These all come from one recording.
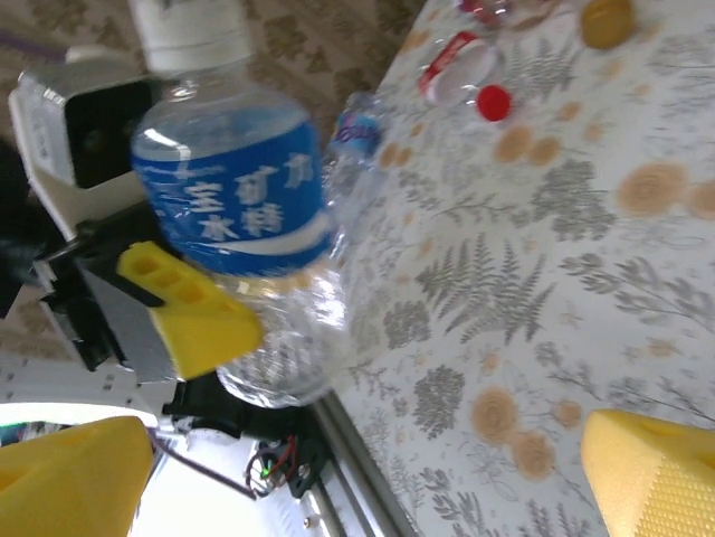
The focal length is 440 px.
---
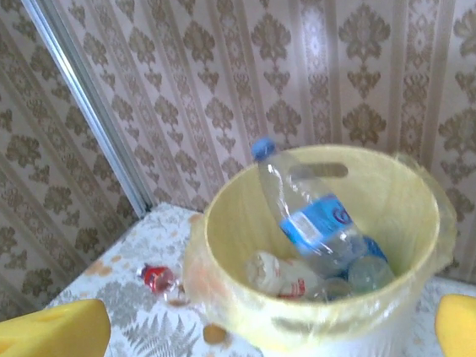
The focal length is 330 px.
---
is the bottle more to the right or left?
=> right
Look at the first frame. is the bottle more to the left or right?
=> left
